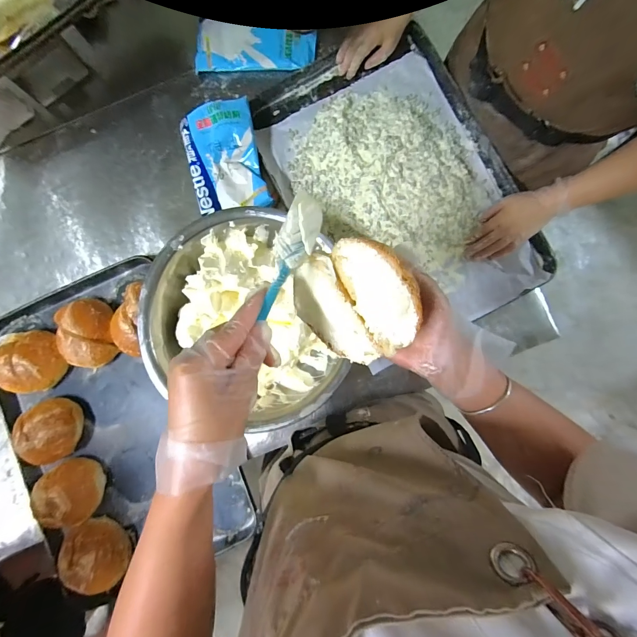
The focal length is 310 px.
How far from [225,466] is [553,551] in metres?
0.210

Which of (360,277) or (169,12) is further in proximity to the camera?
(169,12)

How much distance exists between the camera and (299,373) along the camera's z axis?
0.611 metres

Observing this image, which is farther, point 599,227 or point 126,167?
point 599,227

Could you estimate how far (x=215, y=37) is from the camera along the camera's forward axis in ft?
2.081

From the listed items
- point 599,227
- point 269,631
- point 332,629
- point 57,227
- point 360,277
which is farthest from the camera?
point 599,227

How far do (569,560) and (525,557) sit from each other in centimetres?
2.1

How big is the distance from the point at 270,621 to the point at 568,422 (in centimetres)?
33.8

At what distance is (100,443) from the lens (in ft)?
2.101

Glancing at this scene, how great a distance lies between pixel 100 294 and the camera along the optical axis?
0.659 m

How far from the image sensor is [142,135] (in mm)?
671

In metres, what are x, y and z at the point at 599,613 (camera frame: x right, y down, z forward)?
(0.132, 0.138, 0.144)

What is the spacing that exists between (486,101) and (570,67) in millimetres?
141

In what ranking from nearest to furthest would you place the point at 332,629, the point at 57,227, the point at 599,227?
the point at 332,629 < the point at 57,227 < the point at 599,227

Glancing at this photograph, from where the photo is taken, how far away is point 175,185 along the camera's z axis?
67.0 cm

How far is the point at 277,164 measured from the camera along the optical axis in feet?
2.076

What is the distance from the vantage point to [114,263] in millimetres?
662

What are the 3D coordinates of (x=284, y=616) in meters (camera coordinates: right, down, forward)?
(-0.021, 0.184, 0.190)

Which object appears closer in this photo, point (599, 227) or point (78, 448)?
point (78, 448)

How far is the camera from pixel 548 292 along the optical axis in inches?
59.04

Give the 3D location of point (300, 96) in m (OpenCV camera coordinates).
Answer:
(-0.037, -0.464, 0.641)

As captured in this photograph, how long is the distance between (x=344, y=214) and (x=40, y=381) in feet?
2.277

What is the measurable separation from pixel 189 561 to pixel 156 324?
389 millimetres
